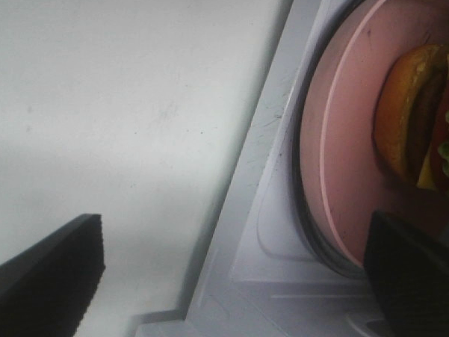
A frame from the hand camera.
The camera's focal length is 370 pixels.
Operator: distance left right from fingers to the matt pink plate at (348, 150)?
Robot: right: 8.3 cm
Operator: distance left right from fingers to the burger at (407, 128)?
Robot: right: 11.4 cm
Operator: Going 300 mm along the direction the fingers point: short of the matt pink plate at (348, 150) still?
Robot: no
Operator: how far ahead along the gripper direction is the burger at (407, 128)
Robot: 12.7 cm
